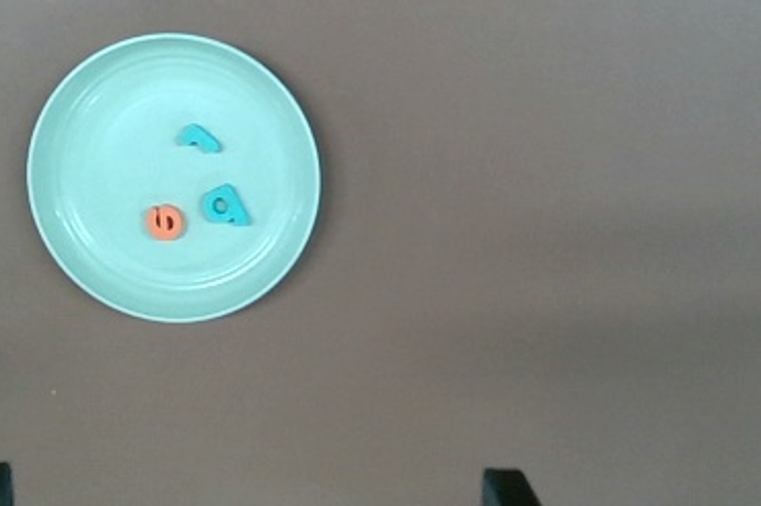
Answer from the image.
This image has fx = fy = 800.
Tell me the distance from the viewpoint to the blue plate at (107, 161). About 0.560 m.
need width of the blue plate at (107, 161) About 0.200 m.
